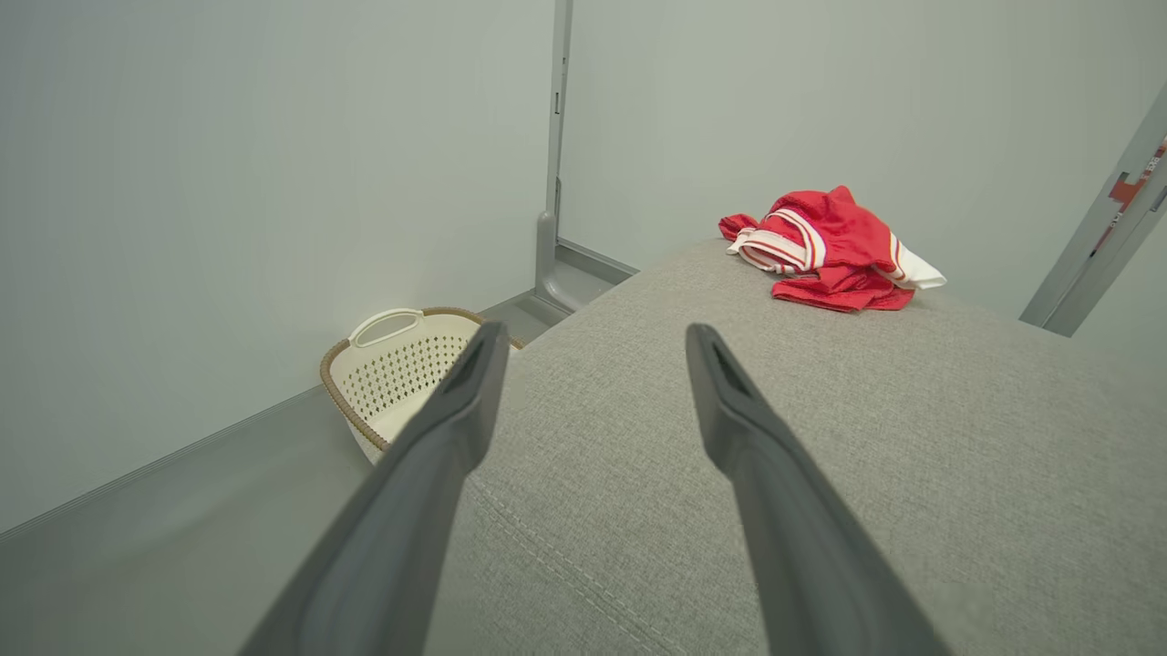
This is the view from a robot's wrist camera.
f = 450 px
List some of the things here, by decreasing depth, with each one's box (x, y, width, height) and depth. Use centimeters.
- white plastic laundry basket: [320, 307, 163, 156], 69.1 cm
- red and white cloth: [719, 186, 227, 126], 42.6 cm

